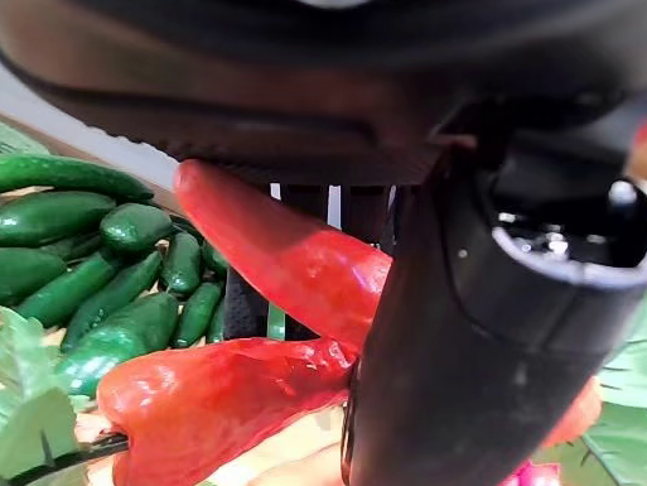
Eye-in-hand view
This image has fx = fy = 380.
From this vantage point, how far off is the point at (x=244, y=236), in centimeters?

Around 9 cm.

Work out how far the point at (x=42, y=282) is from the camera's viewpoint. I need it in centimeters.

That's 33 cm.

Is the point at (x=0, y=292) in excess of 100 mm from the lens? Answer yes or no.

Yes.

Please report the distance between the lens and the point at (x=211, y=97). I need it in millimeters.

55 mm.

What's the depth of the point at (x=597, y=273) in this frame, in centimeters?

Close to 5 cm.

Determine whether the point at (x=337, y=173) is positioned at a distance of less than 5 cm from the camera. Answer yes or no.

No.

